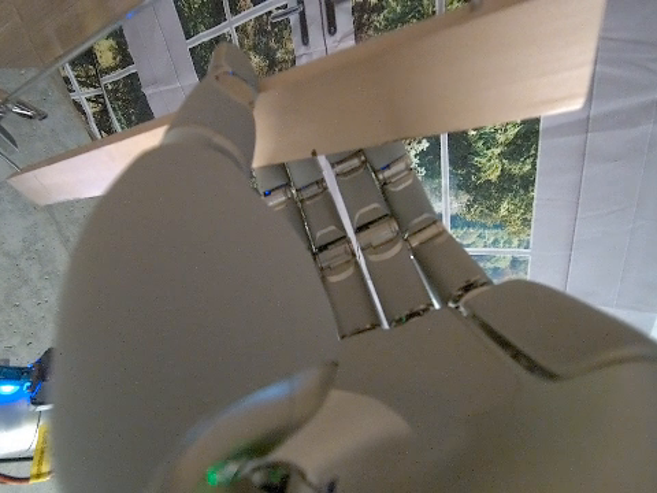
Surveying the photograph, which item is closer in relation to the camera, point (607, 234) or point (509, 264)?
point (607, 234)

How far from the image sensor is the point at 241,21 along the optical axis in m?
0.520

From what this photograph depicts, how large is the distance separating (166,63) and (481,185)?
0.633 m

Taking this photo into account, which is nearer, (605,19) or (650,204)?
(605,19)

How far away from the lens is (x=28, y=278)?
2.353 ft

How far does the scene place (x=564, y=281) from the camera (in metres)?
0.486

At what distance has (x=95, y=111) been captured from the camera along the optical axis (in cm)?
74.9

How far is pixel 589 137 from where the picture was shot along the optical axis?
41.1 centimetres

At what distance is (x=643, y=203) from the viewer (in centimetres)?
41.4

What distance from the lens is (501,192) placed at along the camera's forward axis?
472 millimetres

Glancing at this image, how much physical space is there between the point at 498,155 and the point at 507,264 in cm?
16.4

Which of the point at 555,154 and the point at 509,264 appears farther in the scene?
the point at 509,264

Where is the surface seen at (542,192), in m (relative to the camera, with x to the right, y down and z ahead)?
(0.302, -0.070, 0.452)

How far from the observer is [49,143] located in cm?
75.6

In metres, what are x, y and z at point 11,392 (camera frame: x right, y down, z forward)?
(-0.220, 0.093, 0.197)

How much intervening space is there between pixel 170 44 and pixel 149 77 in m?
0.093

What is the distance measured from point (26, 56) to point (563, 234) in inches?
43.29
